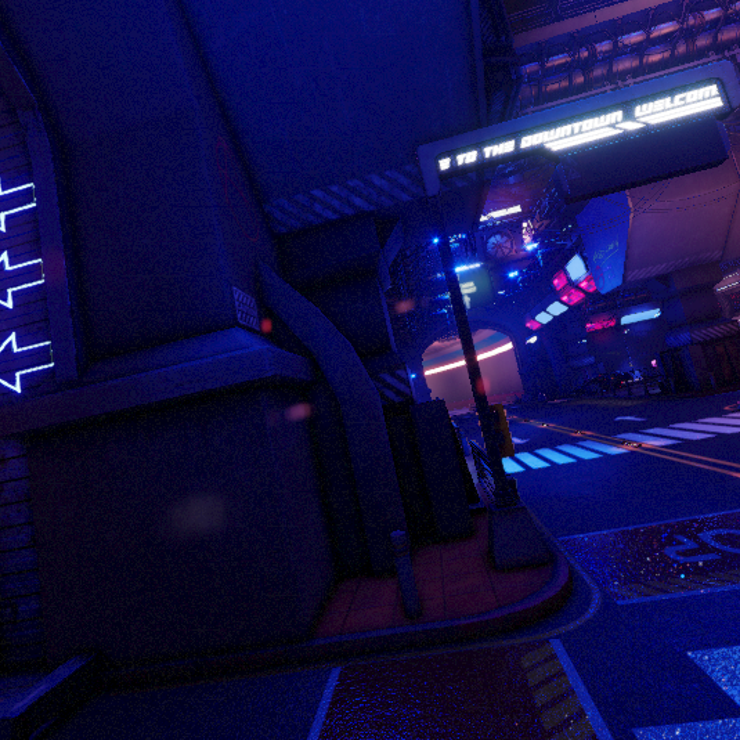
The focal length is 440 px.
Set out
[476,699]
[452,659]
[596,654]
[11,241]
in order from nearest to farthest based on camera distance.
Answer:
[476,699], [596,654], [452,659], [11,241]

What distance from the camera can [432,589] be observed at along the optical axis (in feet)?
22.2

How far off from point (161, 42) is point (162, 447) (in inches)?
254

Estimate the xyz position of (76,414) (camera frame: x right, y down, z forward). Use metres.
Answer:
(-4.25, 0.63, 6.33)

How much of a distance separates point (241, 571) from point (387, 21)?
30.9 ft

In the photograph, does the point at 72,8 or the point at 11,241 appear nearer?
the point at 72,8

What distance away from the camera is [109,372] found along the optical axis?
6739mm

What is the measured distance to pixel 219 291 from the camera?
692 cm

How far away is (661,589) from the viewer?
588cm

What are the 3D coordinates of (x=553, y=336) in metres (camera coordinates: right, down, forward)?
(20.33, -3.81, 49.60)

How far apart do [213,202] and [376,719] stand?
23.5ft

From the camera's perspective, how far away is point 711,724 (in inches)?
147

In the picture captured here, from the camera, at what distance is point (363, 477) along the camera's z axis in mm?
7879

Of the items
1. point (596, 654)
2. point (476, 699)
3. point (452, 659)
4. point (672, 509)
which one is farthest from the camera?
point (672, 509)

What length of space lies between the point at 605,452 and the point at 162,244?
48.5 ft

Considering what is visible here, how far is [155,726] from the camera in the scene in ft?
16.7

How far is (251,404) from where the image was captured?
20.6ft

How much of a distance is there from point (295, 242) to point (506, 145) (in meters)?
4.99

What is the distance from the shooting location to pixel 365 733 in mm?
4357

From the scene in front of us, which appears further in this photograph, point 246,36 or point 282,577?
point 246,36

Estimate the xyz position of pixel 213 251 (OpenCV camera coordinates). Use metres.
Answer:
(-2.53, -1.93, 6.98)

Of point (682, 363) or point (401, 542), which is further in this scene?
point (682, 363)

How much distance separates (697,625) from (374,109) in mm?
9409
